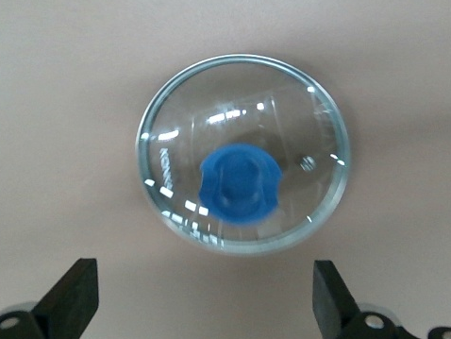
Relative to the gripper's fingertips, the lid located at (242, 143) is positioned 20 mm right, 39 mm up and 134 mm forward.
